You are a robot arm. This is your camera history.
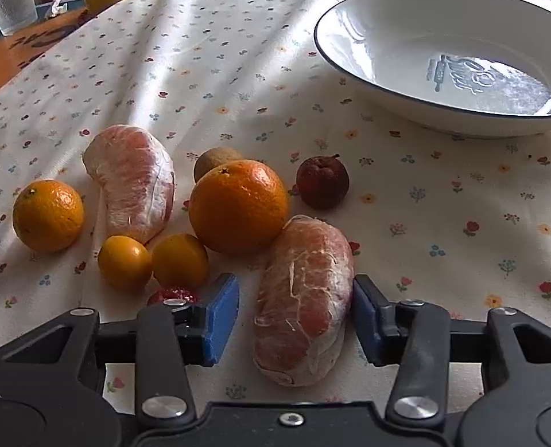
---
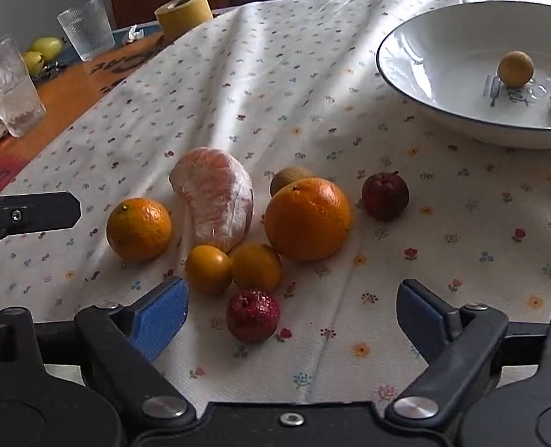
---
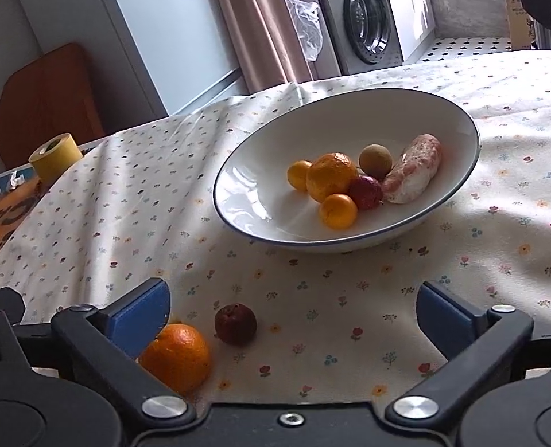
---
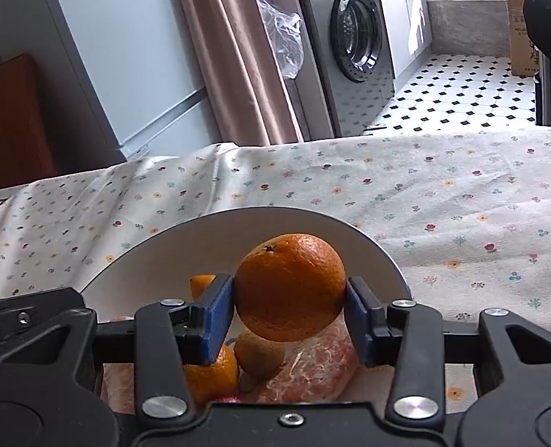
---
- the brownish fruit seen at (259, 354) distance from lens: 21 cm
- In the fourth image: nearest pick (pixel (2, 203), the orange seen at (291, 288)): the orange seen at (291, 288)
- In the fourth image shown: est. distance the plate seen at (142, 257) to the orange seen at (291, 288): 17 cm
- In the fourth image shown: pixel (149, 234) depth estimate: 36 cm
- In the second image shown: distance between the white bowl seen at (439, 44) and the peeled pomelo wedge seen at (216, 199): 22 cm
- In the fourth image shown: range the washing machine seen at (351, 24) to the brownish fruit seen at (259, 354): 169 cm
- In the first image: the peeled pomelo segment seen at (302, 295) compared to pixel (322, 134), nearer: the peeled pomelo segment seen at (302, 295)
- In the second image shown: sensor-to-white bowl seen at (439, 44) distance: 31 cm
